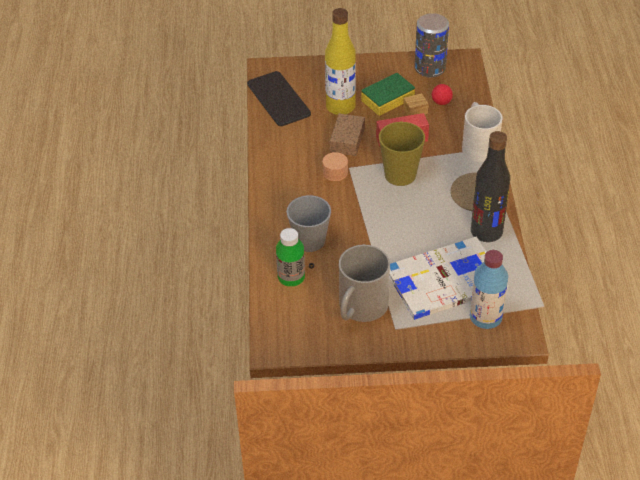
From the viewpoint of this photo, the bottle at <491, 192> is 2.1 meters away.
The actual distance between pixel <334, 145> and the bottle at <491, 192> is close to 0.4 meters.
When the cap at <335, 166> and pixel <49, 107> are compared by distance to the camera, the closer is the cap at <335, 166>.
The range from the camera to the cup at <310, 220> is 2.2 meters.
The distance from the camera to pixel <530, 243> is 3.2 meters.
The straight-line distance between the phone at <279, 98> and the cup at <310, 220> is 0.4 meters.
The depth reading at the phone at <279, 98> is 2.5 meters.
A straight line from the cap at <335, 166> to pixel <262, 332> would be 0.4 meters long.
